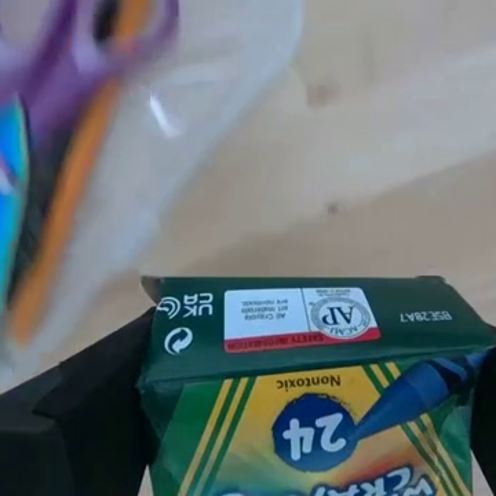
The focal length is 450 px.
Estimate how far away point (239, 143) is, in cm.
19.5
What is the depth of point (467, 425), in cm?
8.6
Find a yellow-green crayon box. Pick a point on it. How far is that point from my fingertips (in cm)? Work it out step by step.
Where the fingertips would meet: pixel (305, 330), depth ≈ 11.0 cm
Yellow-green crayon box: pixel (307, 380), depth ≈ 7.8 cm
Ahead = object depth - fingertip depth = 7.8 - 11.0 = -3.2 cm
Right of the fingertips ≈ -0.2 cm
Down from the fingertips ≈ 0.3 cm
Total distance = sqrt(ahead^2 + right^2 + down^2) = sqrt((-3.2)^2 + (-0.2)^2 + 0.3^2) = 3.2 cm
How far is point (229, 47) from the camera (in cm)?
18.8
